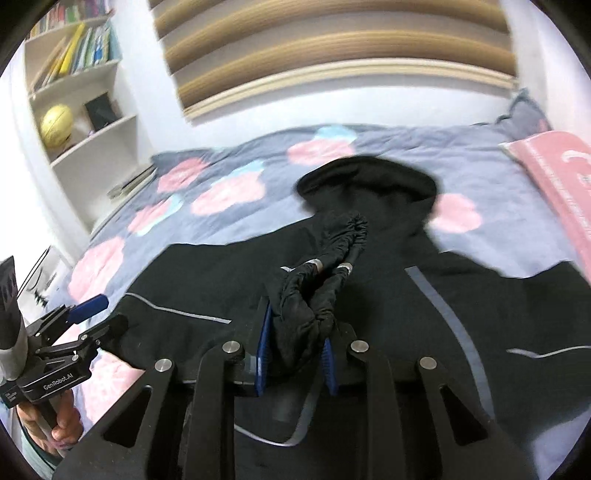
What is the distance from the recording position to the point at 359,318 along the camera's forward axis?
0.875 ft

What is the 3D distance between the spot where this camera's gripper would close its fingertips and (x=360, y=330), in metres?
0.160

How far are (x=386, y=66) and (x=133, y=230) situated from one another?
106.0 cm

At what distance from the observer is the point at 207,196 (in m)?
0.665

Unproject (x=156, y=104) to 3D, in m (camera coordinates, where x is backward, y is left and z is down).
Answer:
(-0.813, 0.699, -0.713)

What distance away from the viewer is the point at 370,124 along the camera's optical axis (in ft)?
2.521

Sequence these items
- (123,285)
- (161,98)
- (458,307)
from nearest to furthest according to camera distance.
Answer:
(458,307) < (123,285) < (161,98)

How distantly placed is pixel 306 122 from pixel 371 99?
0.278 meters

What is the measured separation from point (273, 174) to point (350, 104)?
1.445 feet

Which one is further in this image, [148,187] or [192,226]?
[148,187]

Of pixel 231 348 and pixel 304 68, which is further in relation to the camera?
pixel 304 68

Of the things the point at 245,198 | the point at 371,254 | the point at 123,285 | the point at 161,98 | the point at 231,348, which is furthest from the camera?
the point at 161,98

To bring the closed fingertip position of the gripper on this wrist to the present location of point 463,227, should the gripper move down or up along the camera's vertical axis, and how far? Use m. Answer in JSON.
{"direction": "up", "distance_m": 0.074}

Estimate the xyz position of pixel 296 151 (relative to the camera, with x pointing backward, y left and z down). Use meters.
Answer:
(-0.723, -0.002, -0.323)

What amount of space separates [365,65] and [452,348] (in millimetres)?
860

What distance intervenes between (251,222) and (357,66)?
674 millimetres

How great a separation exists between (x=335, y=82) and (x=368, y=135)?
25.0 cm

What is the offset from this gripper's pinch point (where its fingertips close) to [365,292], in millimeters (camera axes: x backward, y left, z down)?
(-164, -92, 24)

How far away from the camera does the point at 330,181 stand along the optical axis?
1.489 feet

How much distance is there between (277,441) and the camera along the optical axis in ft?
0.576

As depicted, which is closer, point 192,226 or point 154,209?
point 192,226

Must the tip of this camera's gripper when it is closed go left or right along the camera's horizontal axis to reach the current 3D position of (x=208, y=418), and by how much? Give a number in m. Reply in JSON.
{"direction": "left", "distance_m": 0.026}

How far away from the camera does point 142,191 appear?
894 mm

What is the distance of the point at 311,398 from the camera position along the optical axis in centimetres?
20.6

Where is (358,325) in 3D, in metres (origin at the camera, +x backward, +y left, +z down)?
(-0.261, -0.077, 0.095)

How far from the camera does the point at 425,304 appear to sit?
0.253m

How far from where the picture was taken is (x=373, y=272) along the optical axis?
0.312 m
